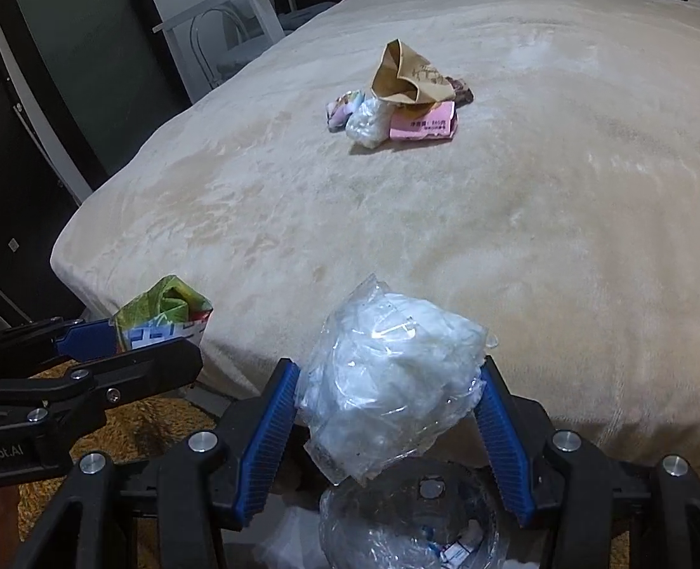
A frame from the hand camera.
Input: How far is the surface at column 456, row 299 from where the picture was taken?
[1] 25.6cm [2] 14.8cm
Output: 1
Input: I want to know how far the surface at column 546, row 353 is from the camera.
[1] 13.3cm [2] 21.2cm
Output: 2
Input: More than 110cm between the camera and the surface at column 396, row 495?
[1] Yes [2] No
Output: 2
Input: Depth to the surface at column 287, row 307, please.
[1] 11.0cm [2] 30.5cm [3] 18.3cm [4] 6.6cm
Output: 2
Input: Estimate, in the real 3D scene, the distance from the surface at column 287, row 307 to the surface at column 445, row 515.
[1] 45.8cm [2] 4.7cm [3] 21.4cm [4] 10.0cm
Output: 1
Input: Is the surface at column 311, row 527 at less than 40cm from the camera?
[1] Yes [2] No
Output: 2
